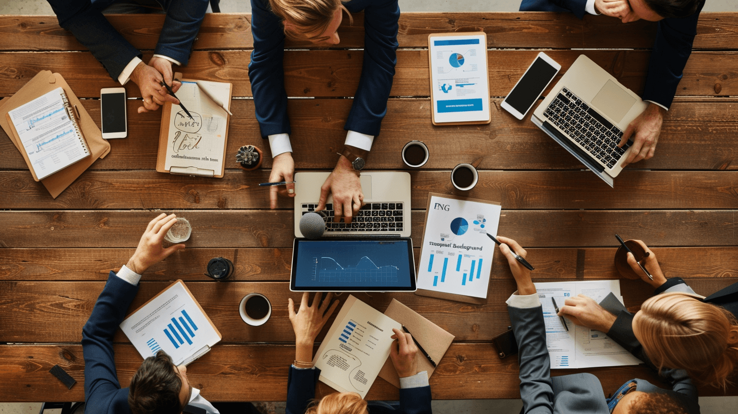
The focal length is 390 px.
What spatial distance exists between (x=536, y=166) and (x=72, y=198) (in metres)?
1.89

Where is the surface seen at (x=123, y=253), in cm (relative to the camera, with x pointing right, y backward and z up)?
(-99, -158, -19)

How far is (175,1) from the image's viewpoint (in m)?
1.55

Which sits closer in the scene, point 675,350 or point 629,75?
point 675,350

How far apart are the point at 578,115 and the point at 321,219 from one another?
108cm

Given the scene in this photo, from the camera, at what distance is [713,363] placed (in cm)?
125

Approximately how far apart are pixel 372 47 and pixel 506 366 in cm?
134

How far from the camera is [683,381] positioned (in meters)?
1.44

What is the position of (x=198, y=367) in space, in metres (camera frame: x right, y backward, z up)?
(-0.67, -1.54, -0.63)

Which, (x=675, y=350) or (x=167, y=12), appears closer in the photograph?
(x=675, y=350)

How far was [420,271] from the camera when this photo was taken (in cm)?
155

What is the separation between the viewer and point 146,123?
1.61 meters

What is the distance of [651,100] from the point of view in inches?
60.3

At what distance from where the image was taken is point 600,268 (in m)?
1.58

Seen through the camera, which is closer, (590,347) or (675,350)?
(675,350)

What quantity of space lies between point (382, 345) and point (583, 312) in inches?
30.7

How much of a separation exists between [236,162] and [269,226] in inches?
11.4

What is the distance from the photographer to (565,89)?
1.57 meters

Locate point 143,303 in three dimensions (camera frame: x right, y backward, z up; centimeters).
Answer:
(-89, -156, -38)

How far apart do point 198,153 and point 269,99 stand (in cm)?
37

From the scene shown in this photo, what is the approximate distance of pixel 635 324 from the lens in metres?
1.38
